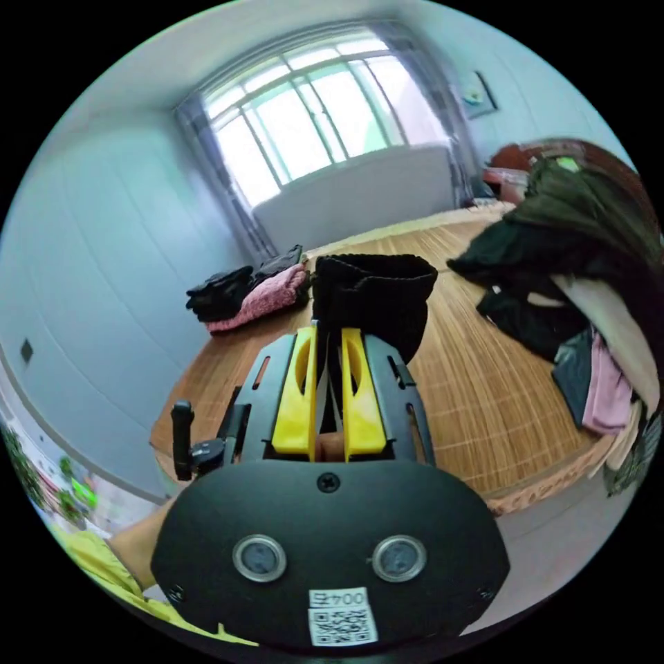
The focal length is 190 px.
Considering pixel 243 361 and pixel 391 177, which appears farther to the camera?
pixel 391 177

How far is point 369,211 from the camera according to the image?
2.034 metres

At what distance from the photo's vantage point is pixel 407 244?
111.5cm

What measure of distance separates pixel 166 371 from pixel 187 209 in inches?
70.73

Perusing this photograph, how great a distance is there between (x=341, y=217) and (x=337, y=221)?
0.075 m

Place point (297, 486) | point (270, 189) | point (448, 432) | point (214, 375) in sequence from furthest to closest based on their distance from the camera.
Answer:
point (270, 189) → point (214, 375) → point (448, 432) → point (297, 486)

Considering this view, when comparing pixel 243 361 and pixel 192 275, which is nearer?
pixel 243 361

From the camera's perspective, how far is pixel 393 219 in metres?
2.031

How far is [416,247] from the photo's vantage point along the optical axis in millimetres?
1052

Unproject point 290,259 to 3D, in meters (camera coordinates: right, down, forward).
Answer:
(-0.320, -0.582, 1.342)

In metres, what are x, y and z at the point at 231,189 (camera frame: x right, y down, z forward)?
(-1.404, -2.032, 1.984)

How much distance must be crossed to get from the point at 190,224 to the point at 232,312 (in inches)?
64.95

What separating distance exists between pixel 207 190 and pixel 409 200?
2605mm

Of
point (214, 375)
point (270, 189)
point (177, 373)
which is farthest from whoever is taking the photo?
point (270, 189)

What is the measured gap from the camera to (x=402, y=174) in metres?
1.701

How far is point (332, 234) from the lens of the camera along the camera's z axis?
2.277m

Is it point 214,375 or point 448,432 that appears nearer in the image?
point 448,432

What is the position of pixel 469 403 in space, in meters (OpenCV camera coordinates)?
(0.323, 0.156, 0.378)

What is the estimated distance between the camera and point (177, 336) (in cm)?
145.2

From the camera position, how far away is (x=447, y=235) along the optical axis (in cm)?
104.4

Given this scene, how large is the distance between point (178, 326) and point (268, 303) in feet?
4.066

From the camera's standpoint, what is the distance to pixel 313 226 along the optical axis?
7.424 feet

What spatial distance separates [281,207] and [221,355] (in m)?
2.197
